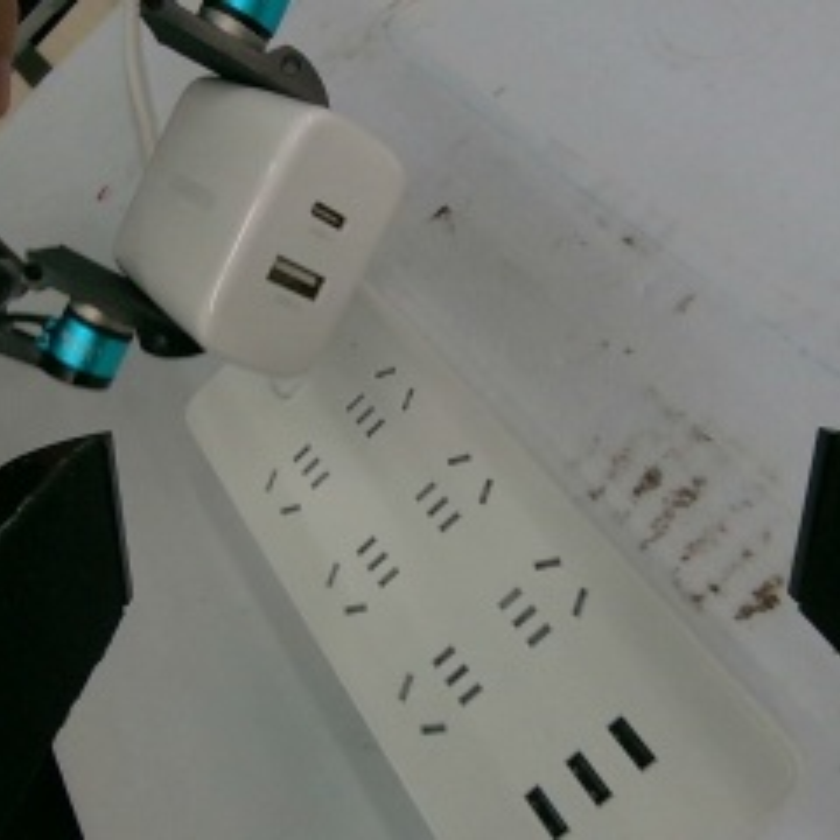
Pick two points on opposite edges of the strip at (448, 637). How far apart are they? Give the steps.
Physical span ≈ 8.6 cm
Edge pixels: (361, 717), (584, 514)
Span in pixels = √((584 - 361)² + (717 - 514)²) = 302 px
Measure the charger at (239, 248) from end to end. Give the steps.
Physical span ≈ 4.3 cm
Edge pixels: (195, 337), (311, 106)
Span in pixels = √((311 - 195)² + (337 - 106)²) = 258 px
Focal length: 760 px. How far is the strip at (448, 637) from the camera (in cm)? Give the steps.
Depth = focal length × physical span / span in pixels = 760 × 8.6 / 302 = 21.6 cm
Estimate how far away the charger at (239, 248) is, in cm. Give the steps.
Depth = focal length × physical span / span in pixels = 760 × 4.3 / 258 = 12.7 cm
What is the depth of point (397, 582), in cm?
22.8
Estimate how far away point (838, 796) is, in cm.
18.7
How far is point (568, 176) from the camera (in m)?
0.28
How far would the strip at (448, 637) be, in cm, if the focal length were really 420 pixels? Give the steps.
Depth = focal length × physical span / span in pixels = 420 × 8.6 / 302 = 12.0 cm
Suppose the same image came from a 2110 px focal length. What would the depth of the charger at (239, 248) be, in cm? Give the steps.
Depth = focal length × physical span / span in pixels = 2110 × 4.3 / 258 = 35.2 cm
